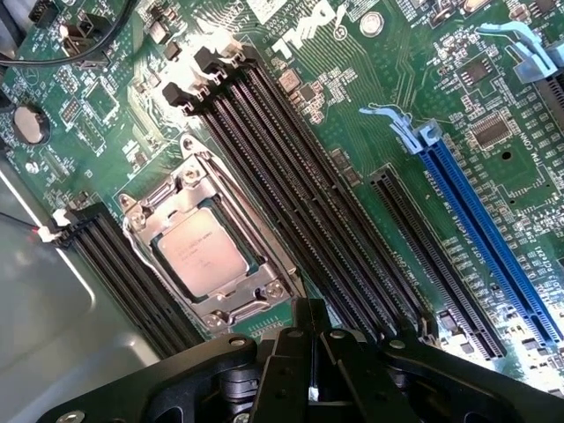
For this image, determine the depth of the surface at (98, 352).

20.8 centimeters

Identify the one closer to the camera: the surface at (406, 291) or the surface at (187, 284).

the surface at (406, 291)

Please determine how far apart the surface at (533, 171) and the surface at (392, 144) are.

5.0 centimeters

